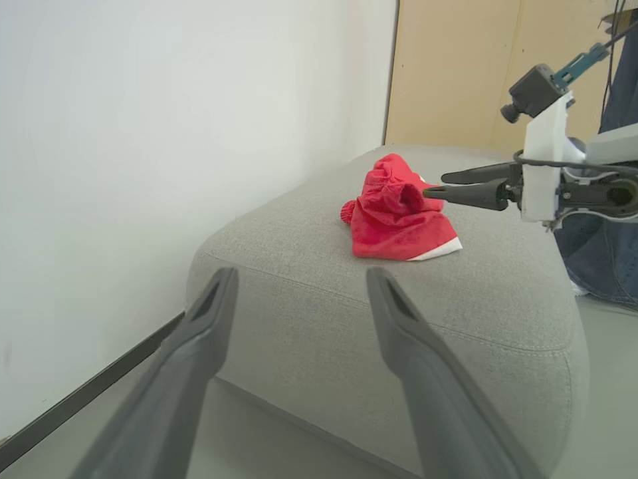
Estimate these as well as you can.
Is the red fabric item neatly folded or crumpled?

Crumpled

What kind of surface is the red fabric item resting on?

Grey upholstered furniture

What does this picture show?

A robot arm's gripper reaches toward a crumpled red cloth item on a grey upholstered piece of furniture beside a white wall, with another gripper's two fingers in the foreground.

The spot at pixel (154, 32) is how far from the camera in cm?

55 centimeters.

